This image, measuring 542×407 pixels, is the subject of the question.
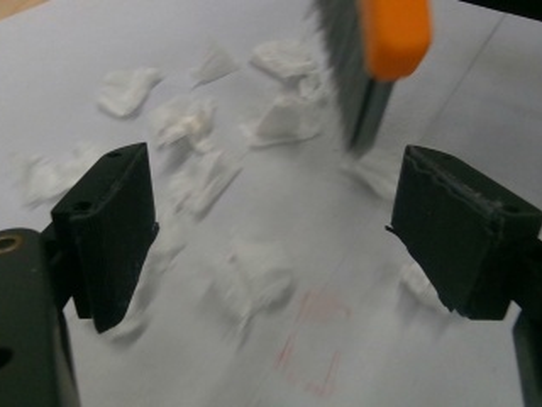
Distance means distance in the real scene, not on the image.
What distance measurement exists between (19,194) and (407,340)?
23.3 cm

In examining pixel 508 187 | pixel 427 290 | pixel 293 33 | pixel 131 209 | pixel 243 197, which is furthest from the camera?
pixel 293 33

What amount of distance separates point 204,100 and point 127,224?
0.209m

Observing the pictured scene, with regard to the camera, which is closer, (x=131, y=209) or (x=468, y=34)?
(x=131, y=209)

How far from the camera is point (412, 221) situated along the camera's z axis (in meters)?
0.099

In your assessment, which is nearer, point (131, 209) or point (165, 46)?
point (131, 209)

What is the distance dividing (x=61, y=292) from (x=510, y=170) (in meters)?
0.279

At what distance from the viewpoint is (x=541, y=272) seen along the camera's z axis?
71 millimetres

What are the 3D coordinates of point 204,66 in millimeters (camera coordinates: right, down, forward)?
(-58, -117, 310)

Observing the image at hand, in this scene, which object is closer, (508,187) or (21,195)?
(21,195)

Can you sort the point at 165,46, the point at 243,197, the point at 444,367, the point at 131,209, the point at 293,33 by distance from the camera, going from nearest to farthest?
the point at 131,209, the point at 444,367, the point at 243,197, the point at 165,46, the point at 293,33

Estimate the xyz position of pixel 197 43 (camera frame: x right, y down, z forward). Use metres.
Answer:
(-0.068, -0.148, 0.333)

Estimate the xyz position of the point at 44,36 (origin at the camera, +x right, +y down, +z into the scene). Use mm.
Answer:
(-207, -153, 321)

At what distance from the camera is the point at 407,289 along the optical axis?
0.196 metres

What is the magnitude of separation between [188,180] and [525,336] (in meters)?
0.190

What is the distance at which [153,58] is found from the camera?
0.311m

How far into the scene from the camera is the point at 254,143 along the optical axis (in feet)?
0.834

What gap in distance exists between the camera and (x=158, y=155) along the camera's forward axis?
24.0 cm

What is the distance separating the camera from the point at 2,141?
239 millimetres

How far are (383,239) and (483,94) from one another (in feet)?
0.602

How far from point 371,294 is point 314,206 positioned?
0.062 m

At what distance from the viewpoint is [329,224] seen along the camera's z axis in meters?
0.219

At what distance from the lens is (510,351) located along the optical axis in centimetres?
18.0
